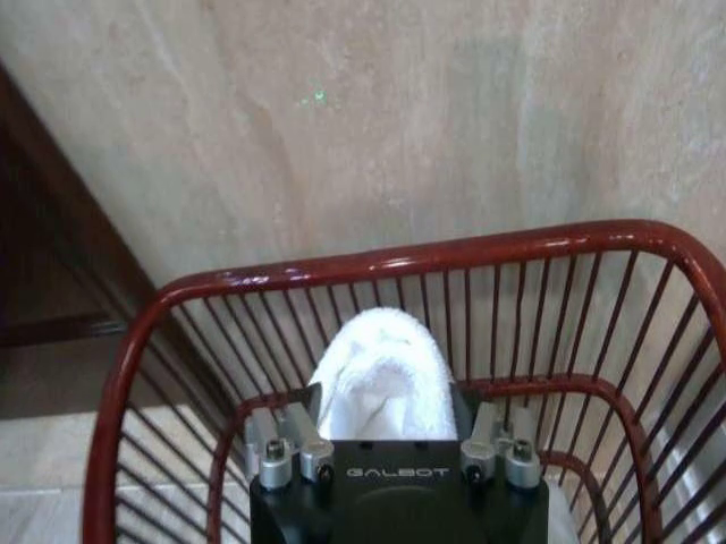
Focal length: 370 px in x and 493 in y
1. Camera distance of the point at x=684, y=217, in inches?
9.6
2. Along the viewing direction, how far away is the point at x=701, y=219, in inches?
9.6
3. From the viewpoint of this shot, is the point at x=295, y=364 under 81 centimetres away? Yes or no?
yes
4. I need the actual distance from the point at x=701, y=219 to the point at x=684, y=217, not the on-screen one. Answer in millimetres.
12
